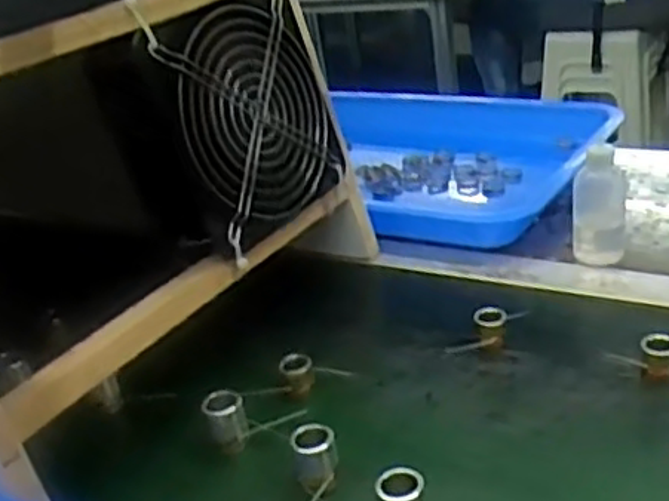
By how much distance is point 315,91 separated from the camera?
2.005ft

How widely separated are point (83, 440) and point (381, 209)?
29.2 cm

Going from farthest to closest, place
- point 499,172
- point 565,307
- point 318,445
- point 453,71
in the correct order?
point 453,71
point 499,172
point 565,307
point 318,445

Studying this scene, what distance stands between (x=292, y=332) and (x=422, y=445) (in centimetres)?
17.4

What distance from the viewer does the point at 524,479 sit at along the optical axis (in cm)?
44.5

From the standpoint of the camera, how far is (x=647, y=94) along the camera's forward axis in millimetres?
2025

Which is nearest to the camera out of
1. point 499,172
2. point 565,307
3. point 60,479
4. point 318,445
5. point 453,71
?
point 318,445

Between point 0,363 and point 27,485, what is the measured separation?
14.3cm

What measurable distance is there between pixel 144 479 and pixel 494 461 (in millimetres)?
211

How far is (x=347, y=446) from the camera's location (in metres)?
0.47

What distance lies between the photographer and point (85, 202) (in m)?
0.66

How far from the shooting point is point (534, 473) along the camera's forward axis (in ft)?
1.47

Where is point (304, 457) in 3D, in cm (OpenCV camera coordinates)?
(-1.5, 10.6, 44.5)

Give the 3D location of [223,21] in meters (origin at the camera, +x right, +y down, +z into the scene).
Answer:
(-0.070, -0.144, 0.557)

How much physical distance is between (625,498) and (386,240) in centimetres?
30.3

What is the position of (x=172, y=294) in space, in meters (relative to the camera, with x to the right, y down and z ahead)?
(-0.095, 0.026, 0.516)

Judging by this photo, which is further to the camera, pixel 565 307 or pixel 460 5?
pixel 460 5

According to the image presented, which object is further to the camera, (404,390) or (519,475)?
(404,390)

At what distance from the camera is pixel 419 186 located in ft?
2.58

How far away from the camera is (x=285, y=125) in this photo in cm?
58.7

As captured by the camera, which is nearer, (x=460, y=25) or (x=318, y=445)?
(x=318, y=445)

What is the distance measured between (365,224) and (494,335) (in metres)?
0.16

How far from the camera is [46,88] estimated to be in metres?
0.60
